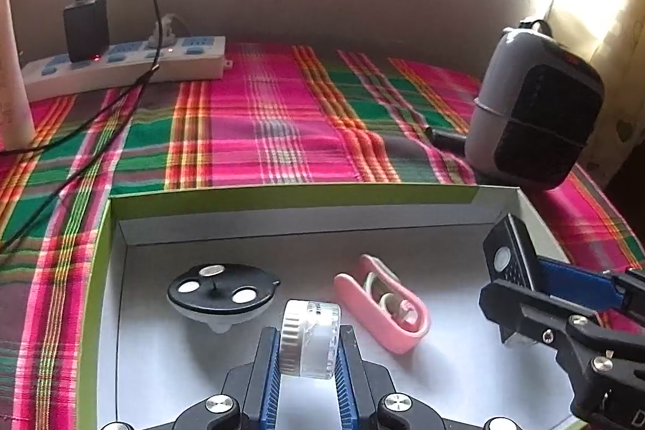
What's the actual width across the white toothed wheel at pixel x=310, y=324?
1.9 centimeters
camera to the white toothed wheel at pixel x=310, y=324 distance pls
10.8 centimeters
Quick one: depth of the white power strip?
28.0 centimeters
